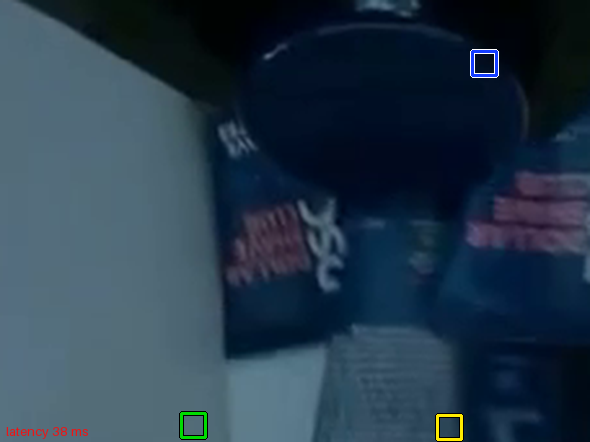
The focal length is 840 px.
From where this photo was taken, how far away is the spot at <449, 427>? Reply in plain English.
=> The depth is 18.2 centimetres.
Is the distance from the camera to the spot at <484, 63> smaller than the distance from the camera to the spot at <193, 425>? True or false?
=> true
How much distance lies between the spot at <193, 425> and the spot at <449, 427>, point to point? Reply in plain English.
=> I'd say 6.3 centimetres.
